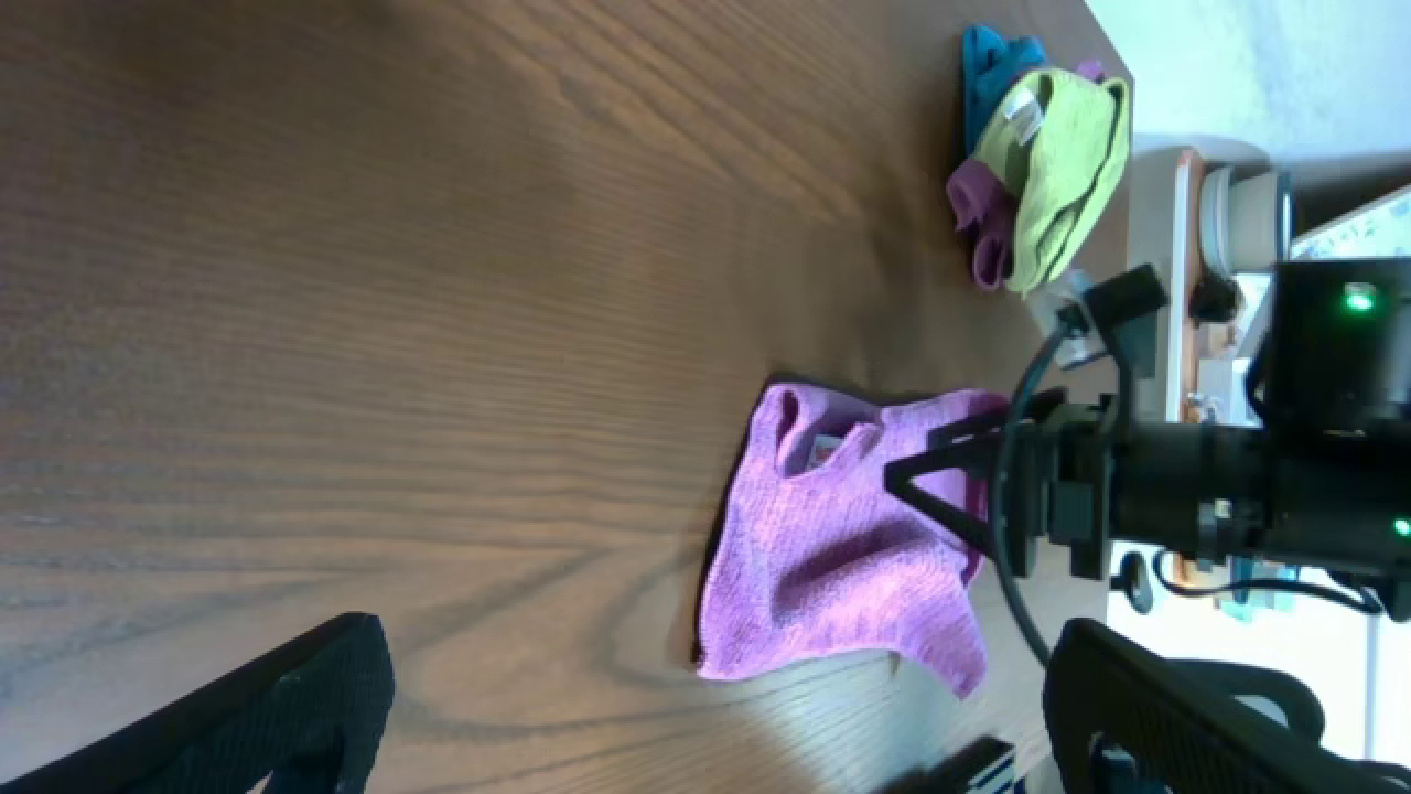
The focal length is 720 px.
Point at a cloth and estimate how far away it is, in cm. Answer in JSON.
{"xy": [841, 574], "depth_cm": 41.9}
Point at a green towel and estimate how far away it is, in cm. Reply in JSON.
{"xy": [1054, 162], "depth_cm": 52.1}
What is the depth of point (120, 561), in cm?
18.9
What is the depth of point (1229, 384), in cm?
120.5
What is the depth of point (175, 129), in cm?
19.3
